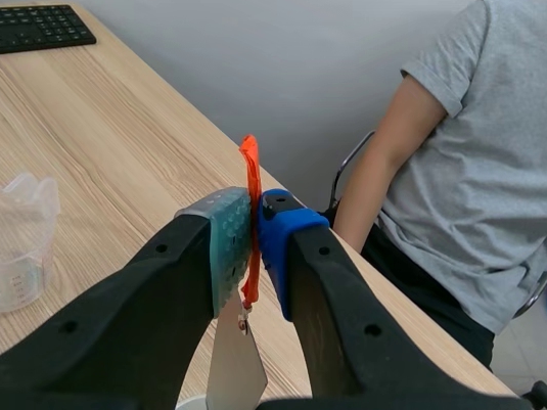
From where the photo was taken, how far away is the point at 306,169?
114.7 centimetres

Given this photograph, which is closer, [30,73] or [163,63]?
[30,73]

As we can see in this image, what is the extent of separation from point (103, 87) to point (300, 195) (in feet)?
2.256

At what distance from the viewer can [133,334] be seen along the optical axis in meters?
0.073

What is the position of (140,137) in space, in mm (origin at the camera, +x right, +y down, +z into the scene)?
(-199, -101, 607)

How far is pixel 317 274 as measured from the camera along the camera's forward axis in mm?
81

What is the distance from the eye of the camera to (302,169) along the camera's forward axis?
1.147m

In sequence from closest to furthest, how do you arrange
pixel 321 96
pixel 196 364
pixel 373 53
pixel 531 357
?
pixel 196 364 → pixel 373 53 → pixel 321 96 → pixel 531 357

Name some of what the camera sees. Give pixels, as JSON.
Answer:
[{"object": "orange-red ribbon", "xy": [248, 162]}]

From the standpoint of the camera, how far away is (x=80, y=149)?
559 mm

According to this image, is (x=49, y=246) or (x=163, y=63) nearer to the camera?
(x=49, y=246)

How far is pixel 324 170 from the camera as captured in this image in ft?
3.772

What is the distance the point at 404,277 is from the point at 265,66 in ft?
1.824

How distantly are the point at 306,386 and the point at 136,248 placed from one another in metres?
0.246

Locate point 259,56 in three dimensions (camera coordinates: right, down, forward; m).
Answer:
(-0.032, -0.336, 0.901)

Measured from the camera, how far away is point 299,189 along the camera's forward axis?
120.7 cm

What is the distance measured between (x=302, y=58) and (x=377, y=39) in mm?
173

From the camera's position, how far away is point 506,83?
660 millimetres
